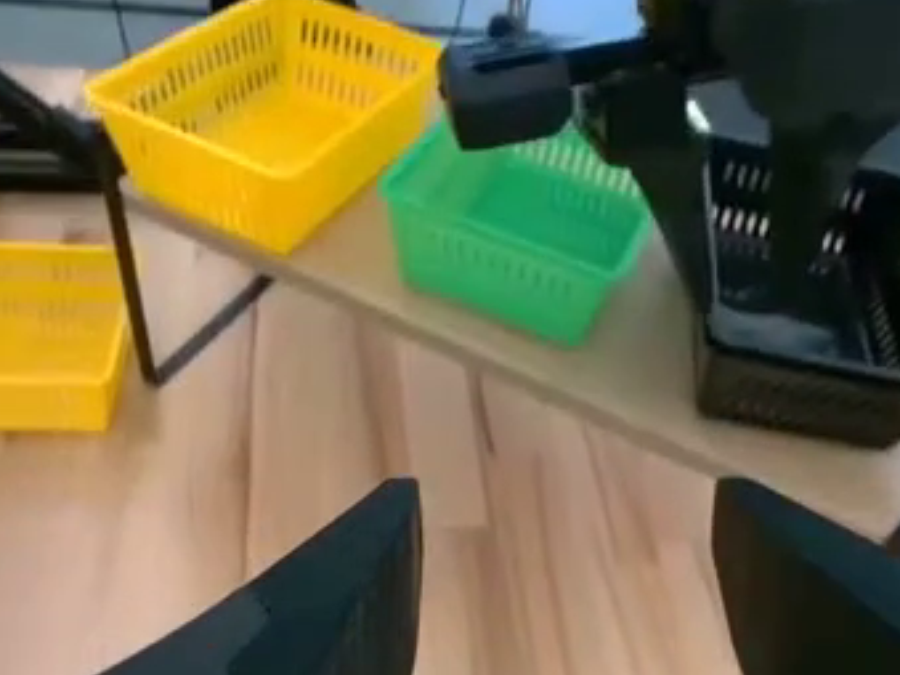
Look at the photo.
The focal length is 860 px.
**Question:** For the light-wood shelf at [643, 376] and the yellow basket at [272, 104], whose distance to the camera is larger?
**Answer:** The yellow basket.

**Question:** How wide must the gripper open to fit around the yellow basket at [272, 104], in millimetres?
**Answer:** 167 millimetres or so.

**Question:** I want to know how far the black basket at [882, 336] is from the camera. Report lengths in millimetres.
**Answer:** I'd say 402 millimetres.

